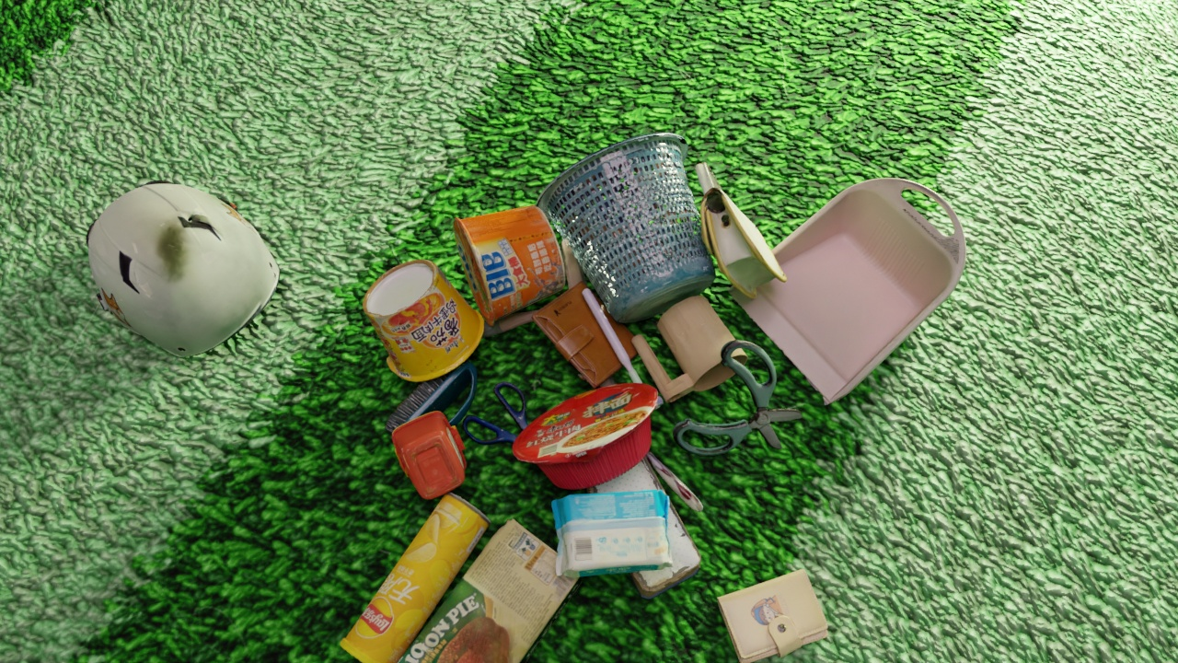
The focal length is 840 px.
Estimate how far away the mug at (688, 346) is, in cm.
113.4
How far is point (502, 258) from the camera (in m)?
1.072
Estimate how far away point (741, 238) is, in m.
1.104
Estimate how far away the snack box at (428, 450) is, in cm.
104.9
